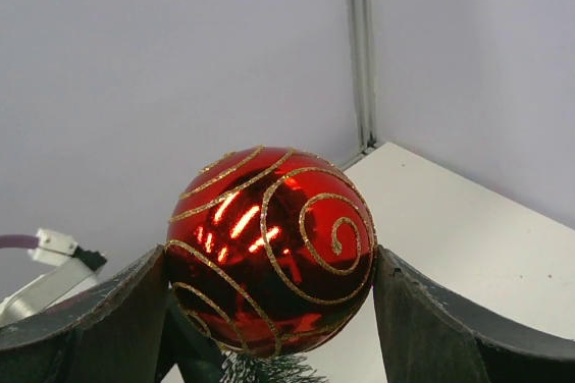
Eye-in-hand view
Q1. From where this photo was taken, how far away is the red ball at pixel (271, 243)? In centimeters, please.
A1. 11.8 centimeters

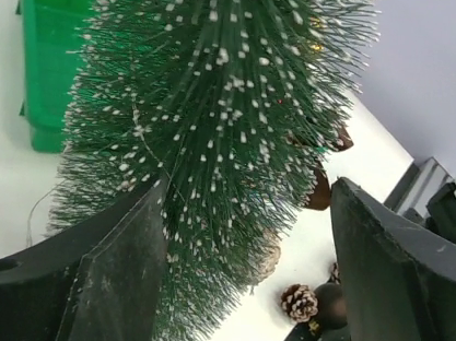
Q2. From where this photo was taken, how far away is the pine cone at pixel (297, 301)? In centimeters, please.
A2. 44.1 centimeters

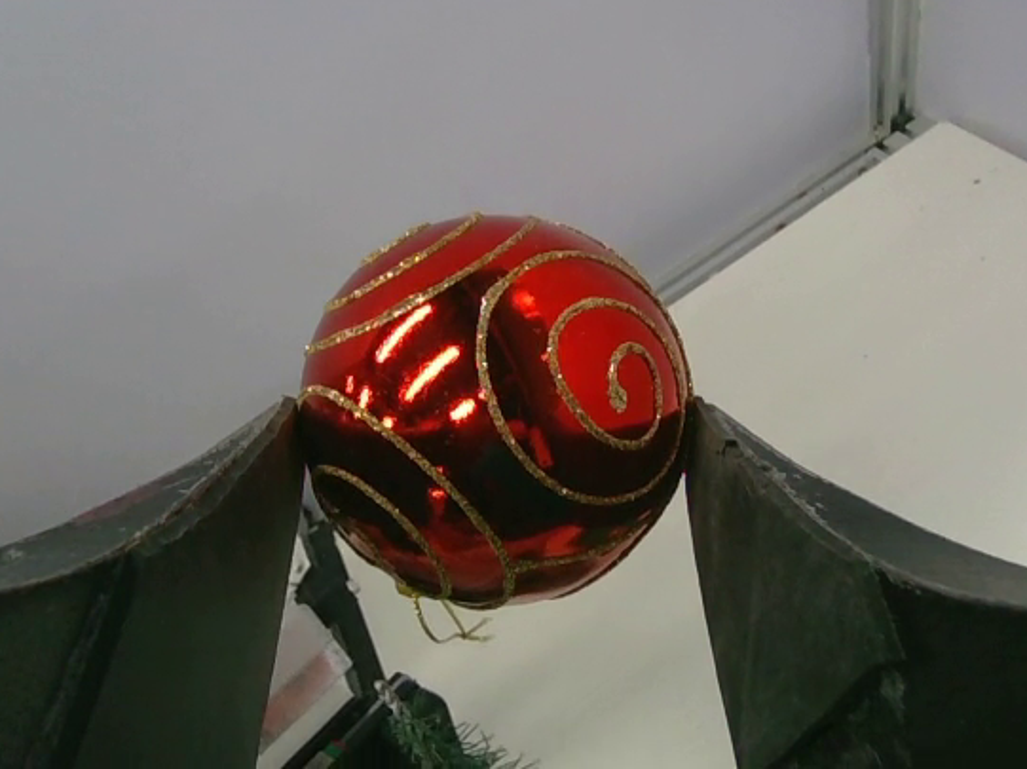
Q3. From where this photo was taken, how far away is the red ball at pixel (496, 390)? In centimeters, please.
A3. 11.7 centimeters

